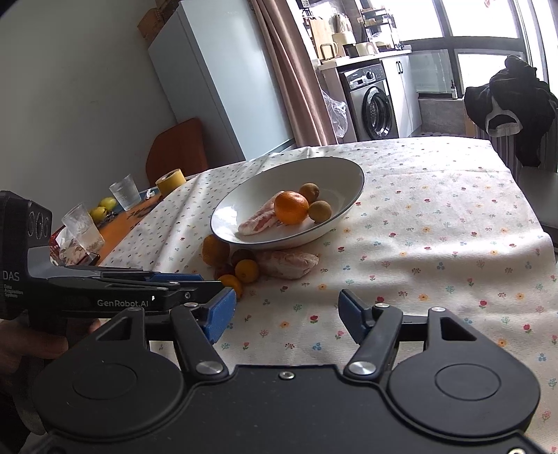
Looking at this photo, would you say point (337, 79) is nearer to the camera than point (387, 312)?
no

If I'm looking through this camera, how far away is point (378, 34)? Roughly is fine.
around 2.04 m

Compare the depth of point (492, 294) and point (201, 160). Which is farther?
point (201, 160)

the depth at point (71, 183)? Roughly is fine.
around 1.02 m

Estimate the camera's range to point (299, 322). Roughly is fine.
around 0.21 m

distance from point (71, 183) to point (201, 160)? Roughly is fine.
around 0.76 m

